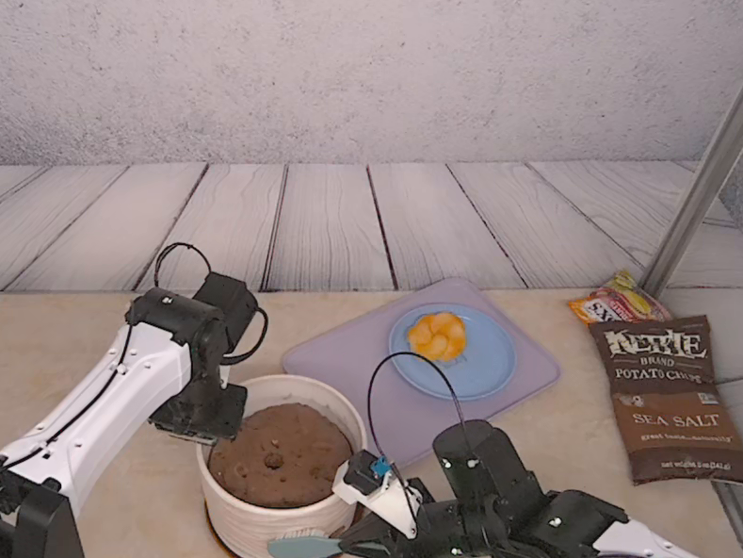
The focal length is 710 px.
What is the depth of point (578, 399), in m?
1.09
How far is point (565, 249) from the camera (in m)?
1.21
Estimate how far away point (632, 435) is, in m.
1.02
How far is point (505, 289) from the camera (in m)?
1.26
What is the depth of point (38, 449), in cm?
51.4
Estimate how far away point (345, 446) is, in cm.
90.9
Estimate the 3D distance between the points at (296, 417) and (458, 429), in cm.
29.9
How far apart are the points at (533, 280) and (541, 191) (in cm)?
19.7
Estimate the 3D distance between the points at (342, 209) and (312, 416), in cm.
37.8
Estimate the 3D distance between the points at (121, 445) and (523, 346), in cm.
78.3
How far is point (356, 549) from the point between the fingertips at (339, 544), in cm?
2.2
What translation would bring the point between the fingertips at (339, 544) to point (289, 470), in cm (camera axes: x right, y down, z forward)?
-5.2, -6.0, 11.1
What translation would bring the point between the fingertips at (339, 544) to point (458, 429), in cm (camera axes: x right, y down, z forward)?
10.2, -13.7, -10.4
